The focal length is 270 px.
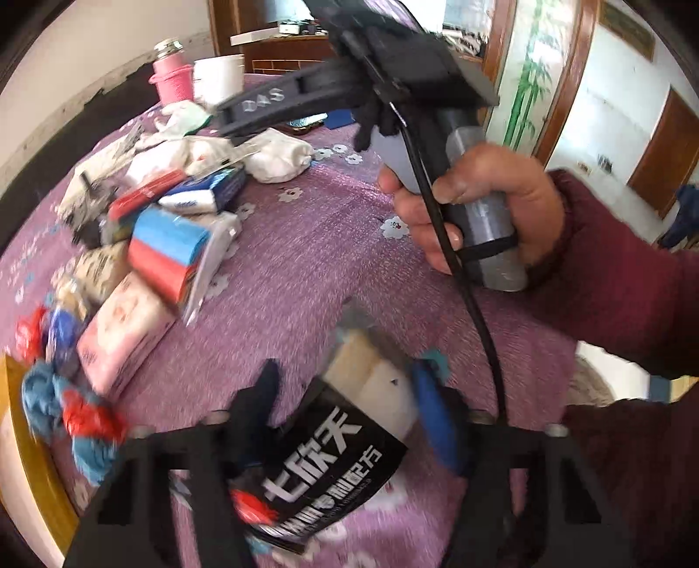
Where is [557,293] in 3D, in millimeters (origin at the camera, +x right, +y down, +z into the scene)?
(143, 0, 144)

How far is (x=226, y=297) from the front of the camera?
16.8 centimetres

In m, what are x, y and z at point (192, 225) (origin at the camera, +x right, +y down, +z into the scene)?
(-0.106, -0.046, 0.157)

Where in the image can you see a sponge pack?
[344,432]

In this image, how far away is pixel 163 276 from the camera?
0.480 ft

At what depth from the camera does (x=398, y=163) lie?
13.3 centimetres

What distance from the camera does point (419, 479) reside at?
112mm

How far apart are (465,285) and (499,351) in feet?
0.19

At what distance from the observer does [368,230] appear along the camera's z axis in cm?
20.1

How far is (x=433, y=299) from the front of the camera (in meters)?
0.17

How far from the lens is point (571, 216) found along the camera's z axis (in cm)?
11.2

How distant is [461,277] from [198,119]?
1.366 feet

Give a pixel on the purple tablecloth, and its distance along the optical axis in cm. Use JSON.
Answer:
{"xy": [305, 227], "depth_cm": 20.2}

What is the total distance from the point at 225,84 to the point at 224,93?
0.02 meters

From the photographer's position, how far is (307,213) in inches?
8.28

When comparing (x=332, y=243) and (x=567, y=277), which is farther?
(x=332, y=243)

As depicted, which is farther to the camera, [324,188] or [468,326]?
[324,188]

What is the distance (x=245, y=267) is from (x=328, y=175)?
0.12 m

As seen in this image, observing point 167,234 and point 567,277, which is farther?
point 167,234
